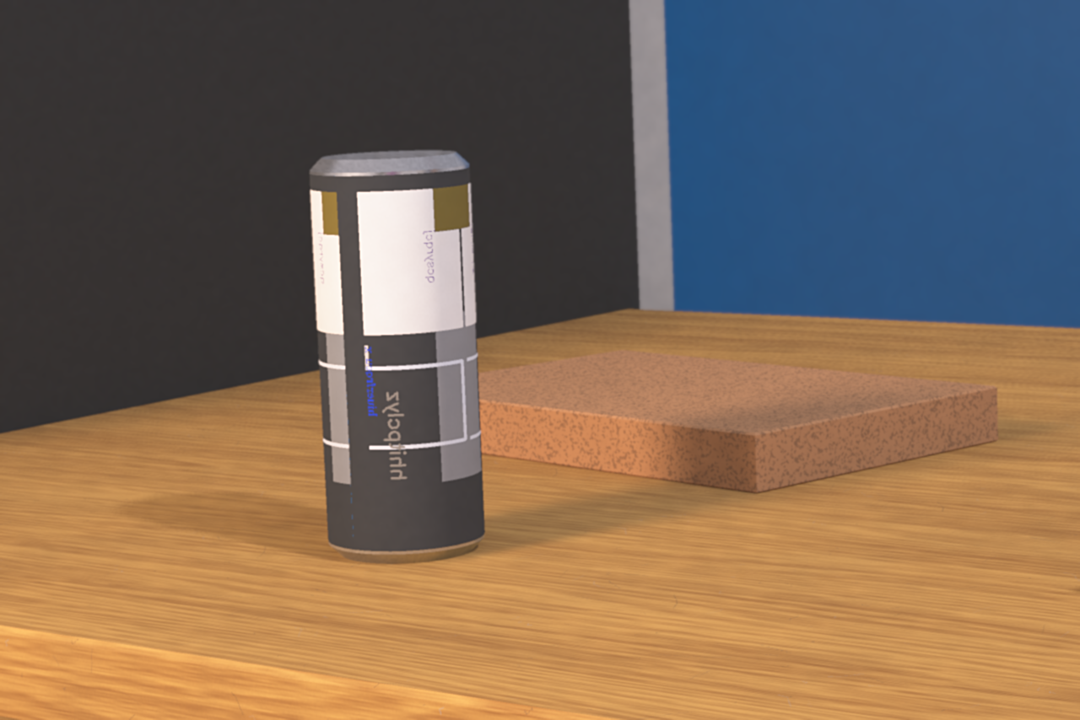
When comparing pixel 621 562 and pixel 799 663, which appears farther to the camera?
pixel 621 562

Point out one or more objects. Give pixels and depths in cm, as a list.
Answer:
- can [397, 355]: 89.3 cm

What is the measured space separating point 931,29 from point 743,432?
1458mm

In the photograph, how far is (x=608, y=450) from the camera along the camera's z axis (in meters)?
1.061

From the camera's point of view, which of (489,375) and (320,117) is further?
(320,117)

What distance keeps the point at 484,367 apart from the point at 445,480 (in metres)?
0.484

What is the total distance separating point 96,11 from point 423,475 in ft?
1.461

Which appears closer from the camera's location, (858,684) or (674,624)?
(858,684)

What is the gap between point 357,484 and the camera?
35.53 inches

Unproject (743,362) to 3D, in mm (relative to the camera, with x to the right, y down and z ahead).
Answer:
(89, 1, 1194)

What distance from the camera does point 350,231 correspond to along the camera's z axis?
2.921ft

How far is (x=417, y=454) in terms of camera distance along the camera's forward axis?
898 millimetres

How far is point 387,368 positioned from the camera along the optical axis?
893mm

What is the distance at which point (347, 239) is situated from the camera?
89.1 cm

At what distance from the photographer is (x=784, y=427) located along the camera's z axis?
1014mm

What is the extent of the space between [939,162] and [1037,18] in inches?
6.17

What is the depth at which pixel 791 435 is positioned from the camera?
1.016m

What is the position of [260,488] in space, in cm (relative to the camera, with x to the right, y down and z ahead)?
(-10.8, 5.0, 105.9)
